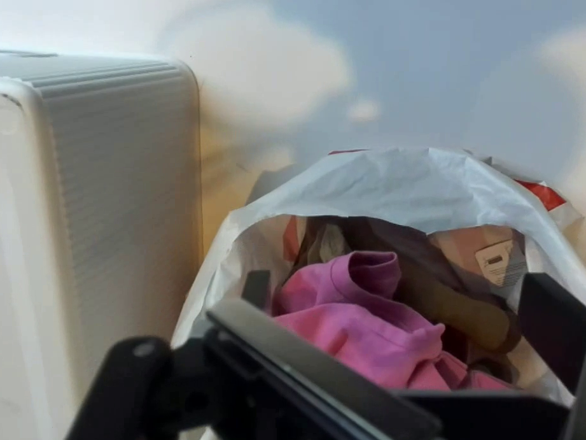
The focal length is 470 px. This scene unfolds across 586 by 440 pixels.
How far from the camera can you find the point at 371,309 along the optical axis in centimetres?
27.3

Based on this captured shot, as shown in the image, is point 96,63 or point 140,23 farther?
point 140,23

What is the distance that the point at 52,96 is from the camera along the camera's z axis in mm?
245

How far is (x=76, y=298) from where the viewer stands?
278 mm

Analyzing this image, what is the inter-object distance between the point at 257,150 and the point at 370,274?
0.153 m

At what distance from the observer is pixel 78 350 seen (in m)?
0.285

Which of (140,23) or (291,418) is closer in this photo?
(291,418)

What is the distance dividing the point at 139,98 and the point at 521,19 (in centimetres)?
26.2

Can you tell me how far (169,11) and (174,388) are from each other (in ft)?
1.115

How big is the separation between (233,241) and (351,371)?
0.219 metres

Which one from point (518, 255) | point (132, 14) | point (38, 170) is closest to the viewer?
point (38, 170)

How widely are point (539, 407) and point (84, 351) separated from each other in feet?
0.887

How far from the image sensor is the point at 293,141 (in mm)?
377

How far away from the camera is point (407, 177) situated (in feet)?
0.996

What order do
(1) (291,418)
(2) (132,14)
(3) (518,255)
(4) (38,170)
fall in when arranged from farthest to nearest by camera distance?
(2) (132,14), (3) (518,255), (4) (38,170), (1) (291,418)

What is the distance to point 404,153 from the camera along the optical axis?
310mm

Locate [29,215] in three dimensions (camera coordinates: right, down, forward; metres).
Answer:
(-0.139, -0.002, 0.253)

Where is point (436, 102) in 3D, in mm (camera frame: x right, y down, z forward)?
(106, -86, 340)

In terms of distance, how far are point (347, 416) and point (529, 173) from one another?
31.5 cm

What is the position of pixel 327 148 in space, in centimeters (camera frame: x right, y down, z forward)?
(2.8, -5.7, 37.2)

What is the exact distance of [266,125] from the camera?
379 mm

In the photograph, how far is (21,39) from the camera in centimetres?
40.9

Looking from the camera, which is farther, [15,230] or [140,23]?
[140,23]
